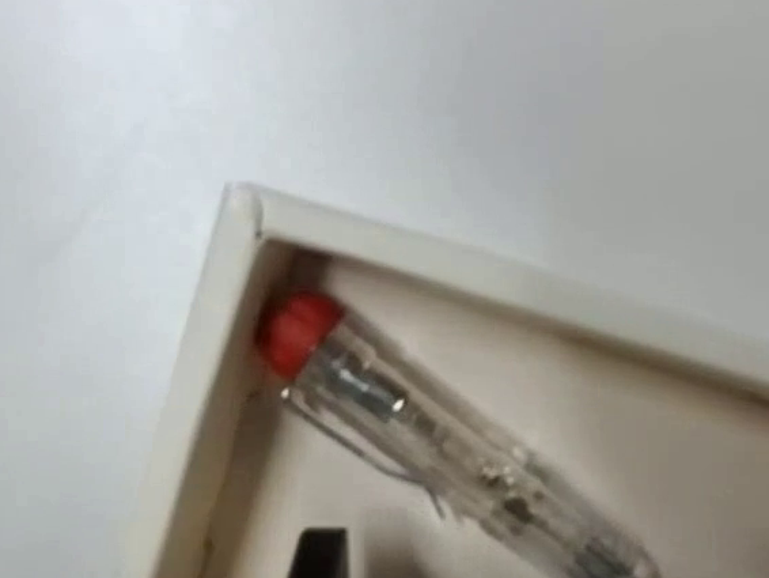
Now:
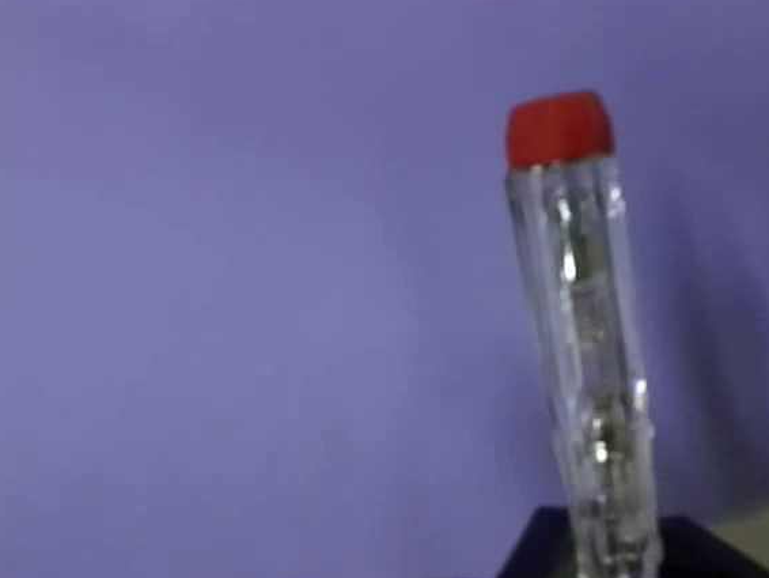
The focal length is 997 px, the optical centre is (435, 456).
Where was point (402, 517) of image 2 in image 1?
out of view
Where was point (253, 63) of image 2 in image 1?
out of view
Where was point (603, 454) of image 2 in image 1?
moved
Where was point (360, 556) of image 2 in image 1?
out of view
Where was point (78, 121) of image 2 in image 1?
out of view
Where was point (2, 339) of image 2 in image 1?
out of view
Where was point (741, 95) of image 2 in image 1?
out of view
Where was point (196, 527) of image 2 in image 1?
out of view
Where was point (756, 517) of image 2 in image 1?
out of view
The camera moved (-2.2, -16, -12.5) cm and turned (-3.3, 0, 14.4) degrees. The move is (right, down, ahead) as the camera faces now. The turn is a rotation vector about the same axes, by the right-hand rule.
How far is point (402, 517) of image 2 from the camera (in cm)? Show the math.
In image 1: out of view, so can't triangulate
Depth by eye: about 27.7 cm
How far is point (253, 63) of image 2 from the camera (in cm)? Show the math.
In image 1: out of view, so can't triangulate
Depth by eye: about 25.1 cm
